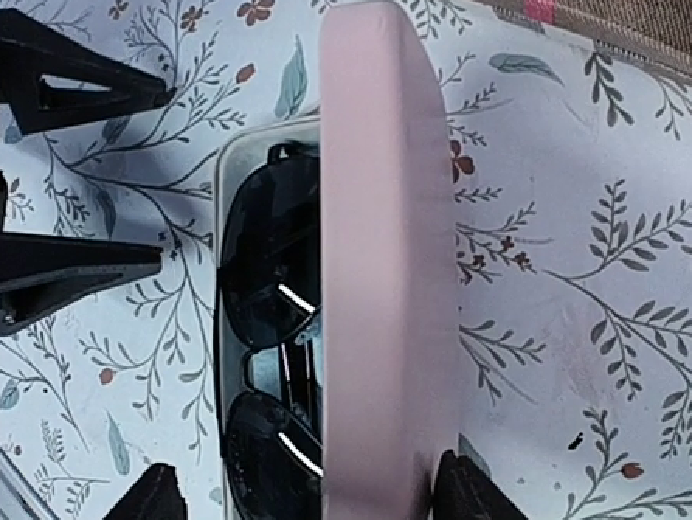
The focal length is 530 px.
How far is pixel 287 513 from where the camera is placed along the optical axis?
156 millimetres

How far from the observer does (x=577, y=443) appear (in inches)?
5.62

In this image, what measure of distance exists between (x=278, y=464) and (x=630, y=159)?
13.9cm

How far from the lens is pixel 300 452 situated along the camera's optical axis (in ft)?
0.498

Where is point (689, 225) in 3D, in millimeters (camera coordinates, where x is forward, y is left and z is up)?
(132, -100, 8)

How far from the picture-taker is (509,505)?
0.255ft

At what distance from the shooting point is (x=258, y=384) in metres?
0.176

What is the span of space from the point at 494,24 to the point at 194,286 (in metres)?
0.146

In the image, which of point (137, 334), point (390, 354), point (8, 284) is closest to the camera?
point (390, 354)

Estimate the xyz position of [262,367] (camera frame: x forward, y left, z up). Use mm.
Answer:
(180, 28, -37)

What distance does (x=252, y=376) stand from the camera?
0.594 ft

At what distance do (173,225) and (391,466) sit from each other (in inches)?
6.16

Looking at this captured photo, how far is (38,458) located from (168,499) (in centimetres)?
21.8

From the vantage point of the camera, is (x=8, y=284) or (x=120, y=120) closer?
(x=8, y=284)

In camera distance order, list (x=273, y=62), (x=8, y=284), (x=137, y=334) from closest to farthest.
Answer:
(x=8, y=284) < (x=273, y=62) < (x=137, y=334)

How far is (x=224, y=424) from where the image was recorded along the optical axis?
17.5cm

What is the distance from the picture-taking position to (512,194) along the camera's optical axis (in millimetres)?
154

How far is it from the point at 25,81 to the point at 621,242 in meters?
0.225

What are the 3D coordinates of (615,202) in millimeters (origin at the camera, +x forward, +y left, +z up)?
(142, -79, 15)

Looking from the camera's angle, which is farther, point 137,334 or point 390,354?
point 137,334

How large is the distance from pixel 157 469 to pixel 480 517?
5.7 centimetres

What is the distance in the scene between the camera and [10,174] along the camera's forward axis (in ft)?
0.874

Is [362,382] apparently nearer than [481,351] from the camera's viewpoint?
Yes
